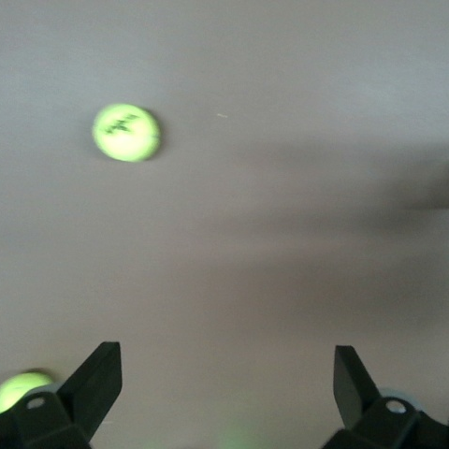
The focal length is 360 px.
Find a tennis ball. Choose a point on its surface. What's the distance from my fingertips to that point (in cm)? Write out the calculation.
Where the fingertips would meet: at (228, 365), depth ≈ 16.4 cm
Tennis ball: at (126, 133), depth ≈ 42.1 cm
Ahead = object depth − fingertip depth = 42.1 − 16.4 = 25.7 cm
Right of the fingertips ≈ -13.4 cm
Down from the fingertips ≈ -17.3 cm
Straight-line distance = √(ahead² + right² + down²) = √(25.7² + (-13.4)² + (-17.3)²) = 33.8 cm
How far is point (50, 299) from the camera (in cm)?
53.0
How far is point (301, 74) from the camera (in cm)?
48.7
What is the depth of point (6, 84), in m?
0.44
